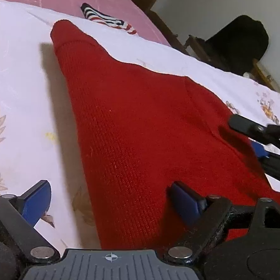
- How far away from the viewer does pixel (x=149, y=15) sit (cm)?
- 317.5 cm
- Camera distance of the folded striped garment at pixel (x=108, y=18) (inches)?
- 36.3 in
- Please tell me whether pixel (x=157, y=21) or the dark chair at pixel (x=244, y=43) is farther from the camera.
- pixel (x=157, y=21)
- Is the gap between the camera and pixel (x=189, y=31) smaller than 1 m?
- no
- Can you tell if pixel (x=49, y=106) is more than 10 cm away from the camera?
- yes
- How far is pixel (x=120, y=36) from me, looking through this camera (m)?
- 0.346 m
